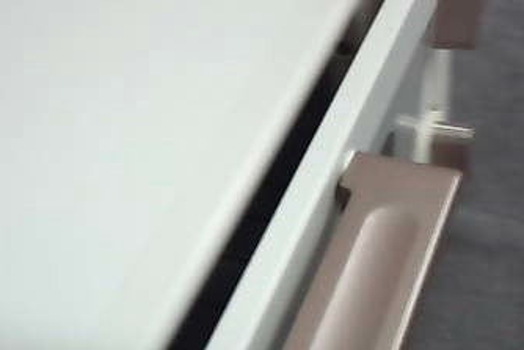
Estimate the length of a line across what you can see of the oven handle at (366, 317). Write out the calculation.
Actual size ≈ 2.2 cm
Endpoints: (305, 297), (406, 331)
Apparent size = √((406 − 305)² + (331 − 297)²) = 107 px
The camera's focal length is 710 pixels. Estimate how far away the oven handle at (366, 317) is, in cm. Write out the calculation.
Distance from the camera = focal length × actual size ÷ apparent size = 710 × 2.2 ÷ 107 = 14.6 cm
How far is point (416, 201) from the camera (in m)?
0.155
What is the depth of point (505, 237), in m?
0.374
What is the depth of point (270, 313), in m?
0.144
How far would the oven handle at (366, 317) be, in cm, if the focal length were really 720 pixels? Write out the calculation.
Distance from the camera = focal length × actual size ÷ apparent size = 720 × 2.2 ÷ 107 = 14.8 cm
